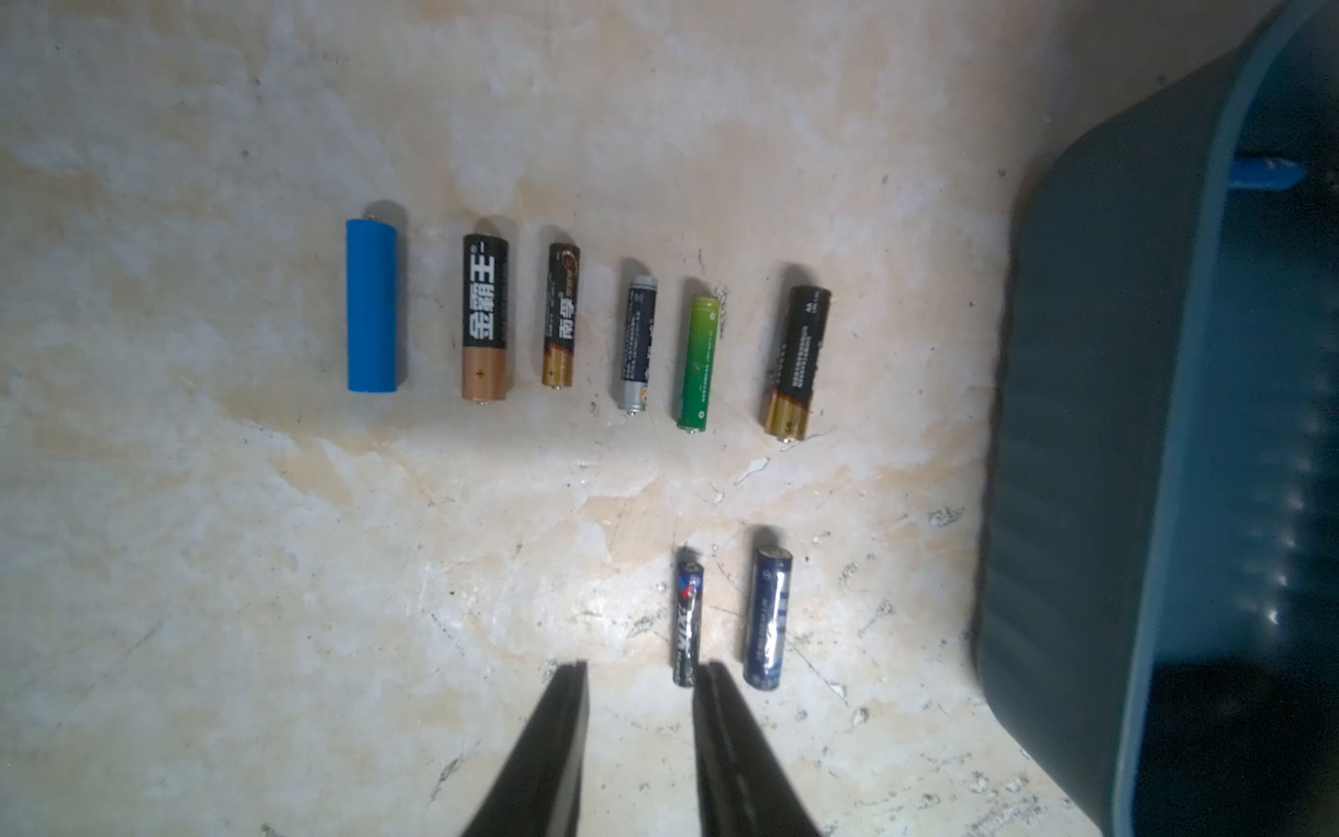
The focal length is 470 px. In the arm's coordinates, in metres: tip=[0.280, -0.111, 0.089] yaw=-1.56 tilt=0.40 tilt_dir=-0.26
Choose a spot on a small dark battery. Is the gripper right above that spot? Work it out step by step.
Small dark battery: at (690, 570)
Where the gripper would land: (630, 547)
Error right in the image ≈ 0.021 m
Error up in the image ≈ -0.006 m
Image right, in the arm's axes = (cos(yaw), sin(yaw)) = (cos(-1.56), sin(-1.56)) = (0.011, -1.000)
Image up, in the arm's axes = (-sin(yaw), cos(yaw)) = (1.000, 0.011)
Move = error right * image right + error up * image up = 0.021 * (0.011, -1.000) + (-0.006) * (1.000, 0.011) = (-0.006, -0.021) m
New position = tip + move = (0.280, -0.111) + (-0.006, -0.021) = (0.274, -0.132) m
Distance to move = sqrt((-0.006)^2 + (-0.021)^2) = 0.022 m
Lined up (within 0.02 m)? 0.022 >= 0.02, so no
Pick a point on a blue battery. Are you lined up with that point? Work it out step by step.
Blue battery: at (369, 236)
Where the gripper would land: (630, 547)
Error right in the image ≈ -0.078 m
Error up in the image ≈ 0.098 m
Image right, in the arm's axes = (cos(yaw), sin(yaw)) = (cos(-1.56), sin(-1.56)) = (0.011, -1.000)
Image up, in the arm's axes = (-sin(yaw), cos(yaw)) = (1.000, 0.011)
Move = error right * image right + error up * image up = -0.078 * (0.011, -1.000) + 0.098 * (1.000, 0.011) = (0.097, 0.079) m
New position = tip + move = (0.280, -0.111) + (0.097, 0.079) = (0.377, -0.032) m
Distance to move = sqrt(0.097^2 + 0.079^2) = 0.125 m
Lined up (within 0.02 m)? 0.125 >= 0.02, so no
